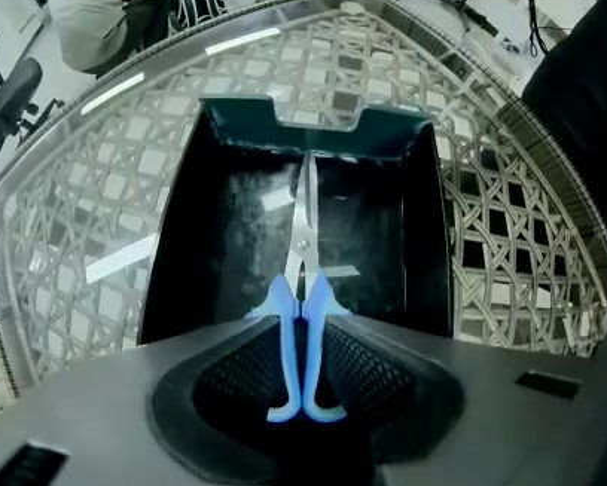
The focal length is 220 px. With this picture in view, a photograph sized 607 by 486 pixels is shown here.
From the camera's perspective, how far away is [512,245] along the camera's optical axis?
0.144 metres

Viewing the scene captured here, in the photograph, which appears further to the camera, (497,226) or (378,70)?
(378,70)

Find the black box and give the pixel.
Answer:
[186, 235]

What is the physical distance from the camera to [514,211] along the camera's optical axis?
148 millimetres

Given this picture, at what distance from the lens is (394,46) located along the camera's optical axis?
0.584 ft

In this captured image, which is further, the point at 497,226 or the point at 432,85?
the point at 432,85

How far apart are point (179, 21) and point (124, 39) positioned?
1.889 feet

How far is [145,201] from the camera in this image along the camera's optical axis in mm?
153

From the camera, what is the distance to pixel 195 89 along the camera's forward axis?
0.550 ft

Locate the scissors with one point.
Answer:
[304, 229]

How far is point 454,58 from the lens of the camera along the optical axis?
17.0 centimetres

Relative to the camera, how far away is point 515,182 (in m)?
0.153

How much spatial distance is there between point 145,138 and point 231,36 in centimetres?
14.7

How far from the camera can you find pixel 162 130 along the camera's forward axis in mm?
162

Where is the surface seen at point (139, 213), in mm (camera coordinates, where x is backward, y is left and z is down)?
(-152, 128, -19)

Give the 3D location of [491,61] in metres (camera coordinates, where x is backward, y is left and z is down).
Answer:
(-0.732, -1.023, -0.928)

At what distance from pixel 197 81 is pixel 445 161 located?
0.240m

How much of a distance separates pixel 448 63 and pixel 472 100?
0.055 m
